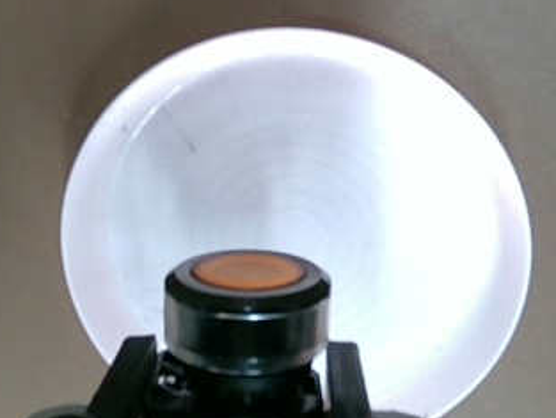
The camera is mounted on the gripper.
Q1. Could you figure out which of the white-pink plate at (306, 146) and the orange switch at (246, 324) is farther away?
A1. the white-pink plate

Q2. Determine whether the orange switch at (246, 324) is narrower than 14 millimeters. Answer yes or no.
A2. no

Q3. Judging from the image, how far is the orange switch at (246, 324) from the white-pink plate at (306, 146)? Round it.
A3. approximately 0.13 meters

